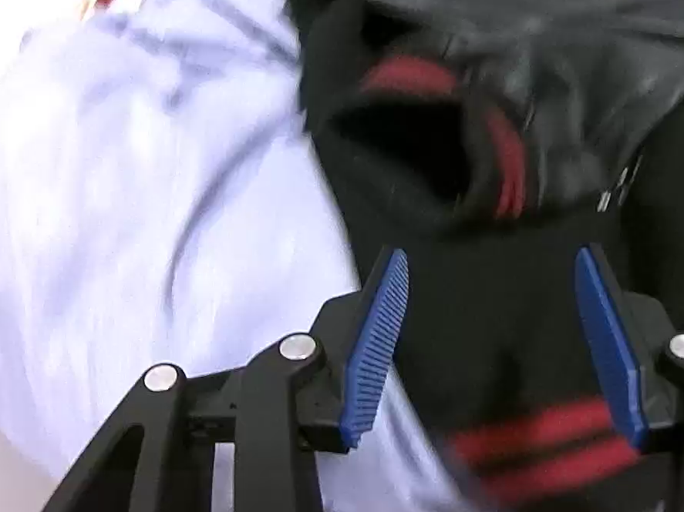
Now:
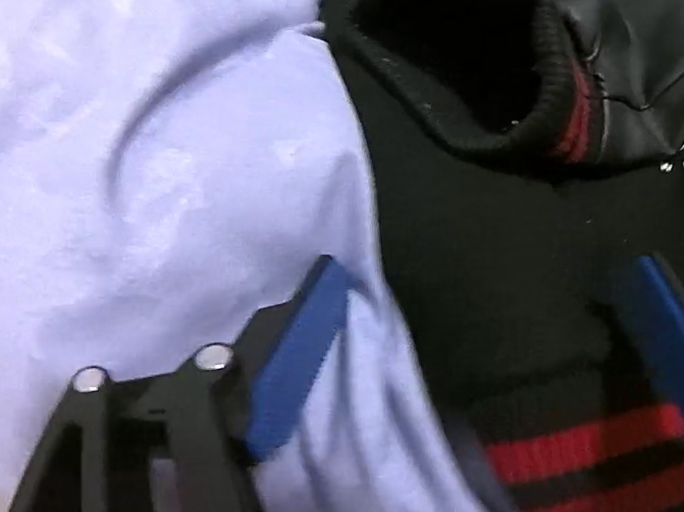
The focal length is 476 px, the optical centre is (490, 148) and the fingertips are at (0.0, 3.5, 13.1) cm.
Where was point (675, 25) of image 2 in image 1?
[607, 74]
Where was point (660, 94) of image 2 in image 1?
[596, 138]
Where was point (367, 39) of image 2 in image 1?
[342, 140]
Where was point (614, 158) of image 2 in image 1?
[552, 207]
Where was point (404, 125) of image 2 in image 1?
[376, 217]
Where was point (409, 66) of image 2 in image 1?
[378, 154]
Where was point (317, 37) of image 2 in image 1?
[302, 139]
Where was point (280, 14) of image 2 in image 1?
[268, 119]
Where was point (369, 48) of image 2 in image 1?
[344, 147]
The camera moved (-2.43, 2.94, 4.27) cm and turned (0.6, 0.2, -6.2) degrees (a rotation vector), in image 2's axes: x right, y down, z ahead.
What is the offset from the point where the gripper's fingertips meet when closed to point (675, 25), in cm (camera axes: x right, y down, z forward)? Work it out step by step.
In image 1: (607, 74)
Lens distortion: too large to triangulate
Estimated depth ≈ 24.0 cm
Right of the camera ≈ 10.2 cm
Down from the camera ≈ -6.7 cm
Offset = (right, down, depth) - fingertips = (10.2, -6.7, 24.0) - (0.0, 3.5, 13.1) = (10.2, -10.2, 10.9) cm
Between the fingers? no
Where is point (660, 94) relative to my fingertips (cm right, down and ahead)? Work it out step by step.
In image 1: (596, 138)
Lens distortion: too large to triangulate
Estimated depth ≈ 21.6 cm
Right of the camera ≈ 8.1 cm
Down from the camera ≈ -2.6 cm
Offset = (right, down, depth) - fingertips = (8.1, -2.6, 21.6) - (0.0, 3.5, 13.1) = (8.1, -6.1, 8.5) cm
Between the fingers? no
